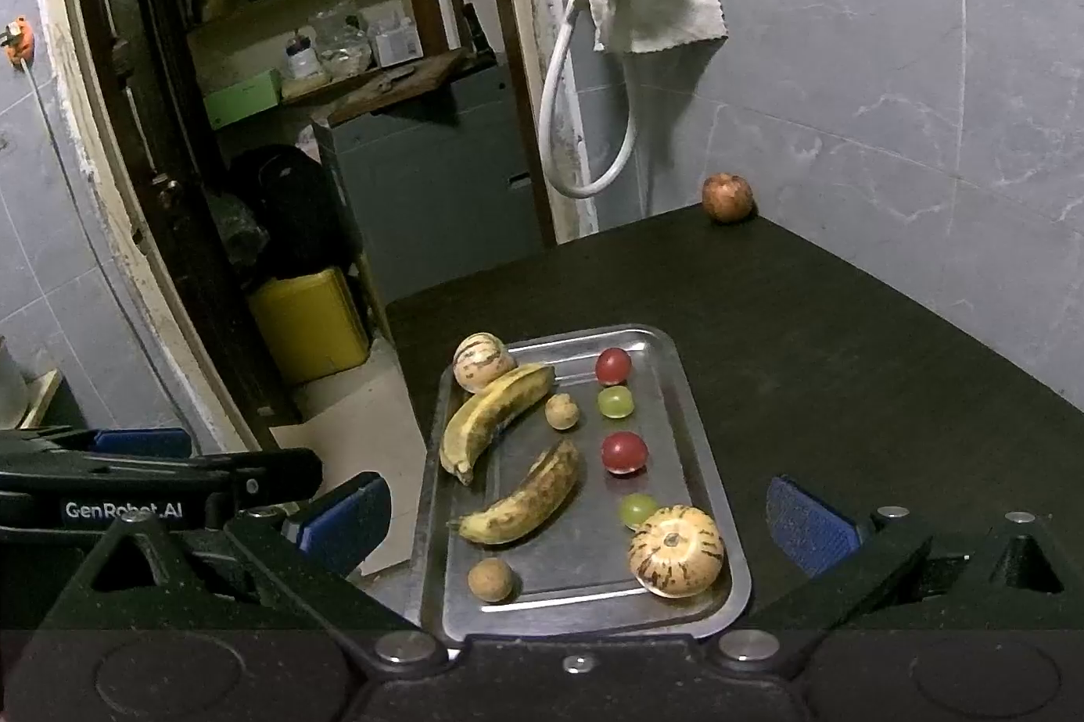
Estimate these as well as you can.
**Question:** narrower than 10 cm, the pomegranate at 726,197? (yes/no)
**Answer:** yes

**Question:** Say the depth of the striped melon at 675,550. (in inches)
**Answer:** 11.9 in

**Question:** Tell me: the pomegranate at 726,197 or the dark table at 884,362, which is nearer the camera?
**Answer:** the dark table

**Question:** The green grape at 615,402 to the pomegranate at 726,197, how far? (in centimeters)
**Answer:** 36.5 cm

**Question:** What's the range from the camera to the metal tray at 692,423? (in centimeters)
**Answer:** 42.4 cm

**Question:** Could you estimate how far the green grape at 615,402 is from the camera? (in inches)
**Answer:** 17.8 in

